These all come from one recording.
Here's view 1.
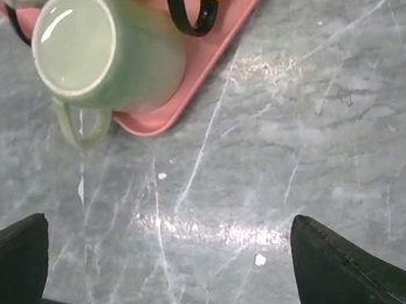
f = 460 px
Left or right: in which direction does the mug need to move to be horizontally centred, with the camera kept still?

right

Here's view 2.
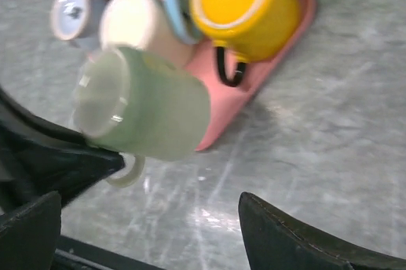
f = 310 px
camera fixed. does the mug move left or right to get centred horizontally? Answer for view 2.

right

